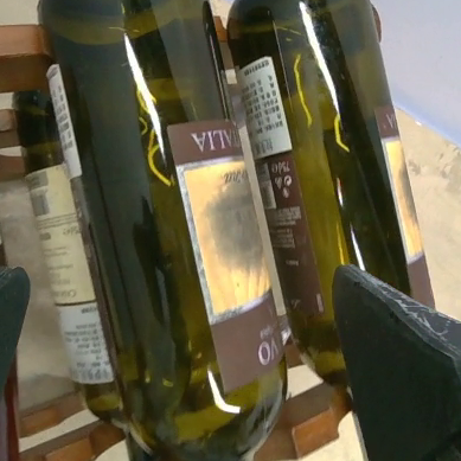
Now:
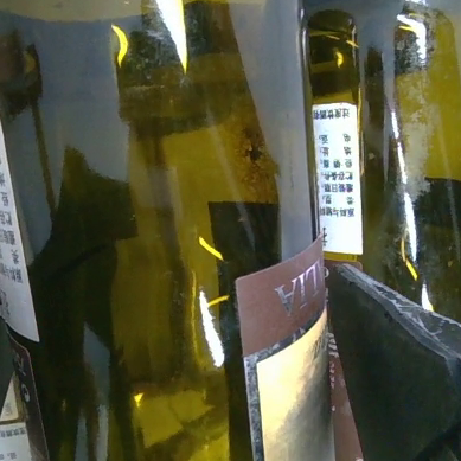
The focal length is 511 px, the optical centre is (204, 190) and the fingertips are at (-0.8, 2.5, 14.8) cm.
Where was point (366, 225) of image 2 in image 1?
[291, 130]
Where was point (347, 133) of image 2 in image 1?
[270, 74]
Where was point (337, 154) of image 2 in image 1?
[267, 89]
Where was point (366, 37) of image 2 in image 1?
[278, 18]
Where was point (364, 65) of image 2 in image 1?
[278, 34]
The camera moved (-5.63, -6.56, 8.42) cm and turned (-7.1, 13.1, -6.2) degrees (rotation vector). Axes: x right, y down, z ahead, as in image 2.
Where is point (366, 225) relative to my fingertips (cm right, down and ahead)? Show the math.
In image 1: (291, 130)
Lens distortion: small
Corrected for the turn = (291, 130) rotated by (7.1, -13.1, 6.2) degrees = (183, 69)
Disparity in x = 183 − 366 = -183 px
Pixels from centre = 183 − 204 = -21 px
Depth = (focal length × move right − pixels from centre × move ahead) / disparity = (511 × (-5.63) − (-21) × 8.42) / (-183) = (-2876.93 − (-176.82)) / (-183) = -2700.11 / (-183) = 14.8 cm
Right of the camera = (x − centre x) × depth / focal length = (366 − 204) × 14.8 / 511 = 4.7 cm
Down from the camera = (y − centre y) × depth / focal length = (225 − 190) × 14.8 / 511 = 1.0 cm
From the fingertips = (right, down, depth) − fingertips = (4.7, 1.0, 14.8) − (-0.8, 2.5, 14.8) = (5.5, -1.5, 0.0) cm
Between the fingers? no
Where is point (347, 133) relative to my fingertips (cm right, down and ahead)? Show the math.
In image 1: (270, 74)
Lens distortion: small
Corrected for the turn = (270, 74) rotated by (7.1, -13.1, 6.2) degrees = (169, 8)
Disparity in x = 169 − 347 = -178 px
Pixels from centre = 169 − 204 = -35 px
Depth = (focal length × move right − pixels from centre × move ahead) / disparity = (511 × (-5.63) − (-35) × 8.42) / (-178) = (-2876.93 − (-294.7)) / (-178) = -2582.23 / (-178) = 14.5 cm
Right of the camera = (x − centre x) × depth / focal length = (347 − 204) × 14.5 / 511 = 4.1 cm
Down from the camera = (y − centre y) × depth / focal length = (133 − 190) × 14.5 / 511 = -1.6 cm
From the fingertips = (right, down, depth) − fingertips = (4.1, -1.6, 14.5) − (-0.8, 2.5, 14.8) = (4.9, -4.1, -0.3) cm
Between the fingers? no
